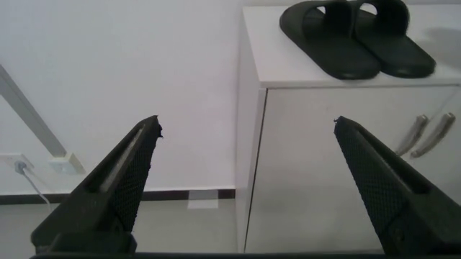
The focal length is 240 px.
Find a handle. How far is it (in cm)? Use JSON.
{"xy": [449, 118], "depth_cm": 27.5}
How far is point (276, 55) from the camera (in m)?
0.256
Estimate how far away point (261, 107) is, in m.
0.241
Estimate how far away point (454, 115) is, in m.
0.274
